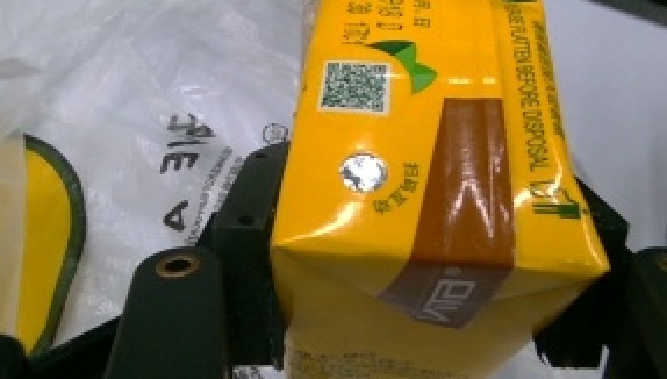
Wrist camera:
Answer this for the image: the printed bag @ (84, 70) closer to the camera than the spot at (338, 145)? True or false?

false

Under 3.4 centimetres from the camera, the carton @ (421, 163)? True or false?

false

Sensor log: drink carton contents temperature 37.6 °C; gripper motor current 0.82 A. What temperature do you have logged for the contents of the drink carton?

The logged temperature of the carton's contents is 37.6 °C.

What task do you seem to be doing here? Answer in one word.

Grasping

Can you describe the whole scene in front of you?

A yellow drink carton with a brown stripe, a QR code and a round foil spot is between the dark jaws of my gripper. Behind it is a crumpled, translucent plastic bag with dark printing on a pale surface. Part of something yellow with a dark edge shows at the left.

how far away is the printed bag @ (84, 70) from the carton @ (421, 163)
Give it in centimeters. A rough figure will do. Spell it out.

twenty-one centimetres

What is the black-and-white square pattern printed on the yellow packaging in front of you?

A QR code

